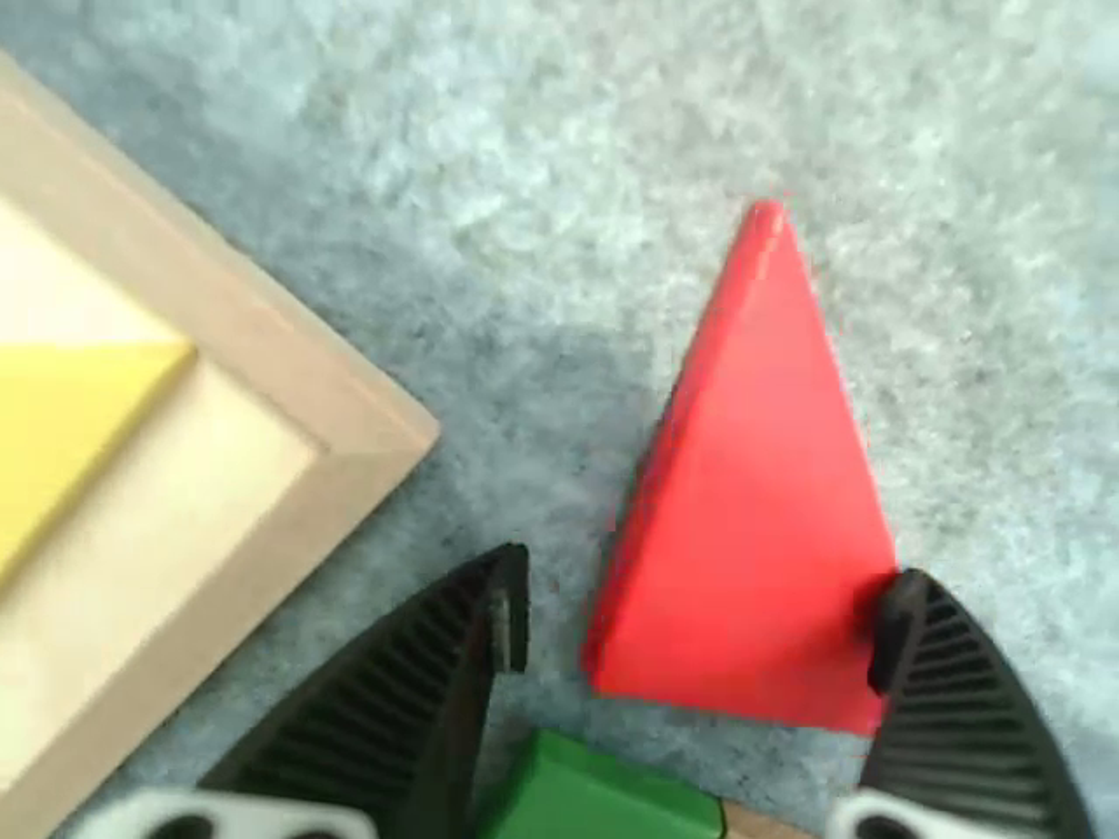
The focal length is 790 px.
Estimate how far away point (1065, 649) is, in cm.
12.8
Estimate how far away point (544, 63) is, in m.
0.097
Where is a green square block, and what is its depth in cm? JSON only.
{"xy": [569, 790], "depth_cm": 12.8}
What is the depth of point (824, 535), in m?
0.112
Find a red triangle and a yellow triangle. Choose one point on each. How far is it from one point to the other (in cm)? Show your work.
Red triangle: at (756, 549), depth ≈ 11.1 cm
Yellow triangle: at (72, 401), depth ≈ 10.5 cm
Offset in the image plane ≈ 9.4 cm
Depth offset = 11.1 - 10.5 = 0.6 cm
Straight-line distance = √(offset in the image plane² + depth offset²) = √(9.4² + 0.6²) = 9.4 cm
